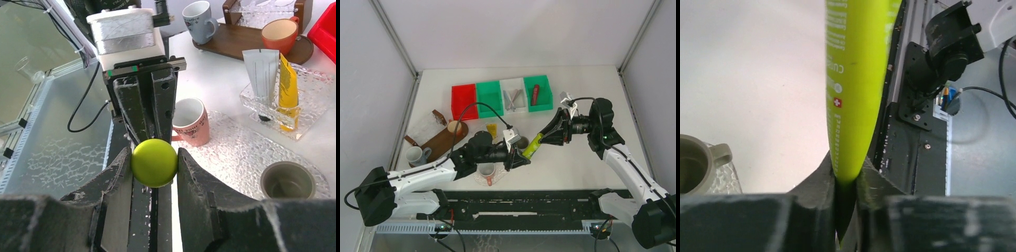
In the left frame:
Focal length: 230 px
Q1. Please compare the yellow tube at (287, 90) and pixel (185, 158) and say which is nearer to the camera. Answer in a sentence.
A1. Between the yellow tube at (287, 90) and pixel (185, 158), the lens is nearest to pixel (185, 158).

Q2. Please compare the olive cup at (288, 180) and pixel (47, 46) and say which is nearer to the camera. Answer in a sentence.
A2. Between the olive cup at (288, 180) and pixel (47, 46), the lens is nearest to the olive cup at (288, 180).

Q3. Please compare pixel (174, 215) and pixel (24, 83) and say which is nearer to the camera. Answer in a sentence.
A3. Between pixel (174, 215) and pixel (24, 83), the lens is nearest to pixel (174, 215).

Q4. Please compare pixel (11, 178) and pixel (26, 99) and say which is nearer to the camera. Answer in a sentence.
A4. Between pixel (11, 178) and pixel (26, 99), the lens is nearest to pixel (11, 178).

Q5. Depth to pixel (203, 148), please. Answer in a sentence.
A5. In this image, the depth of pixel (203, 148) is roughly 17.9 inches.

